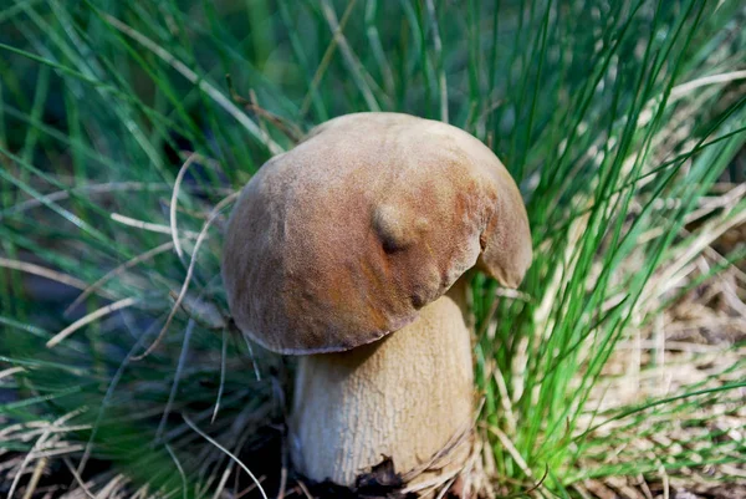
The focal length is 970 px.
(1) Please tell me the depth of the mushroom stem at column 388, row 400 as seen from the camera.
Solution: 26.7 centimeters
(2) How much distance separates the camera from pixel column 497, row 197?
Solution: 25.1 centimeters
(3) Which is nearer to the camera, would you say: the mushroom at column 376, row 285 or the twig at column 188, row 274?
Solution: The mushroom
